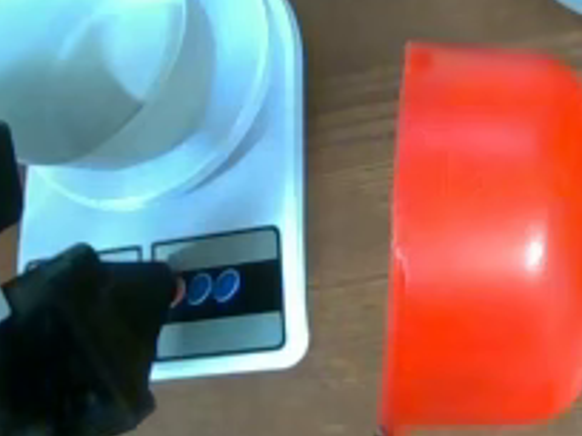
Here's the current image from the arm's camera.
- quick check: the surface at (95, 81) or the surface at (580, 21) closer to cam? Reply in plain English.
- I'd say the surface at (580, 21).
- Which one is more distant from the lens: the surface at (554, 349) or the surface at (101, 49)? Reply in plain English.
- The surface at (101, 49) is further away.
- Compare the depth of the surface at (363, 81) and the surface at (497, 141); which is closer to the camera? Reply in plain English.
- That's the surface at (497, 141).
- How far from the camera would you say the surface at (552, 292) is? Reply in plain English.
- Roughly 9.3 centimetres.
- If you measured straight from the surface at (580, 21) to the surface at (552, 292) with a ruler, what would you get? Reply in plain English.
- Estimated: 34.8 centimetres.
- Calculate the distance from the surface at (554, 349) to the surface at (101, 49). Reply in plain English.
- 41.3 centimetres
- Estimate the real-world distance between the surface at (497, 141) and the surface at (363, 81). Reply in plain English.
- 36.2 centimetres
